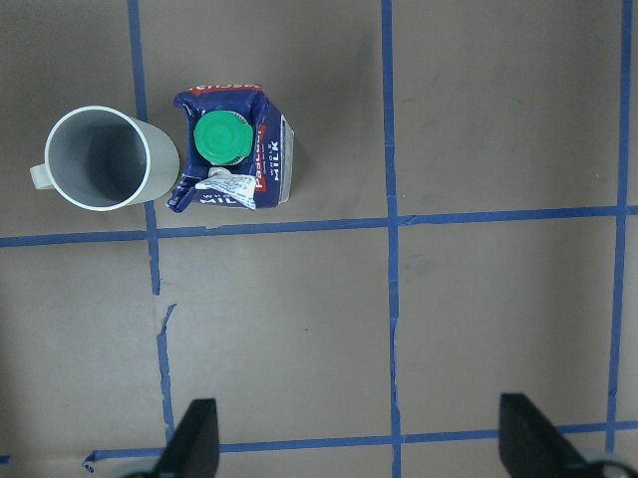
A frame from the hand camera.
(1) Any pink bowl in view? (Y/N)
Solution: N
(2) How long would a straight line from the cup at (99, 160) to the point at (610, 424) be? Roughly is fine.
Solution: 61 centimetres
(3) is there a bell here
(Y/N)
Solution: N
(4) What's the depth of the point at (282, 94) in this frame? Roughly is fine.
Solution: 45 centimetres
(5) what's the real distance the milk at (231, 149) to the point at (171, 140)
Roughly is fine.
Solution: 21 centimetres
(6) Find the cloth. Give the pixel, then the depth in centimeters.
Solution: no cloth visible
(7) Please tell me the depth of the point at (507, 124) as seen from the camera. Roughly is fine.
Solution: 46 centimetres
